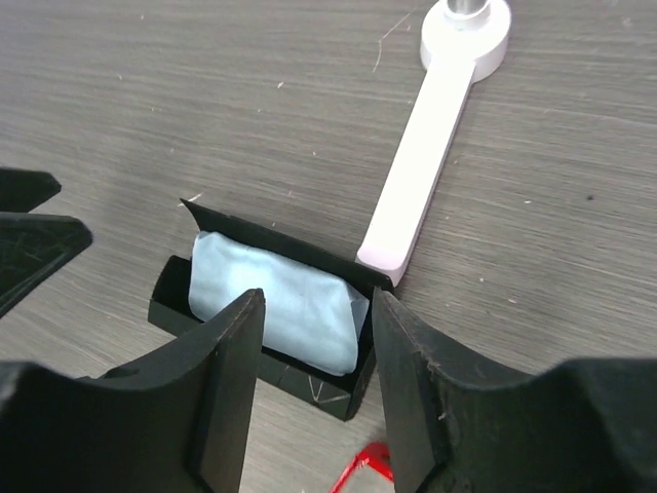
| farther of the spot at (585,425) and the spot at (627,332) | spot at (627,332) |
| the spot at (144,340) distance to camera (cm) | 31.7 |
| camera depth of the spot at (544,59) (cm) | 27.3 |
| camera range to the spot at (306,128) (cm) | 31.9 |
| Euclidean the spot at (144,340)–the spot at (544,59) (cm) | 35.9 |
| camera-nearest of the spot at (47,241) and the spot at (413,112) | spot at (47,241) |
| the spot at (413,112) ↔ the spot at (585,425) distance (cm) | 26.1 |
